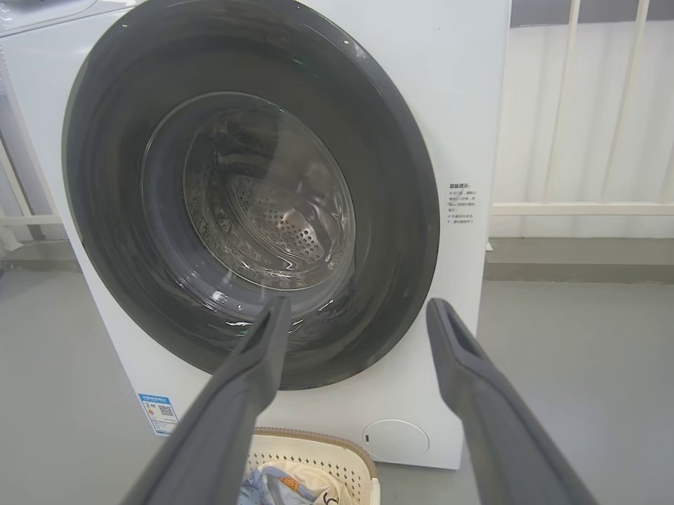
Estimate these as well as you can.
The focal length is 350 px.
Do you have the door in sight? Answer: Yep
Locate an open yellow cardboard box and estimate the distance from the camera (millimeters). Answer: I don't see an open yellow cardboard box.
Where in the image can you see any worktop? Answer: I can't spot any worktop.
